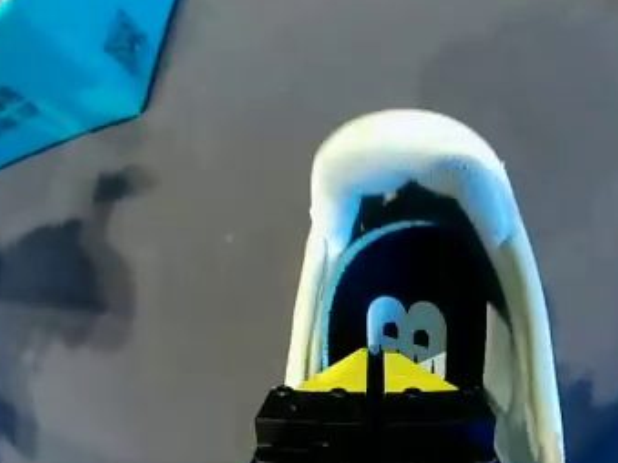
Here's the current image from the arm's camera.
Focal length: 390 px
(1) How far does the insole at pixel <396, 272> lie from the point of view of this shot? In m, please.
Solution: 0.106
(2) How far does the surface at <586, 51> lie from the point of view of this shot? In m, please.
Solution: 0.173
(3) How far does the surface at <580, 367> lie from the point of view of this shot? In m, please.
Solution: 0.145
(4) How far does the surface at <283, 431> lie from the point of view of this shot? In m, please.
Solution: 0.075
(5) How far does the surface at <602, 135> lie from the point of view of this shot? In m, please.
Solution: 0.162
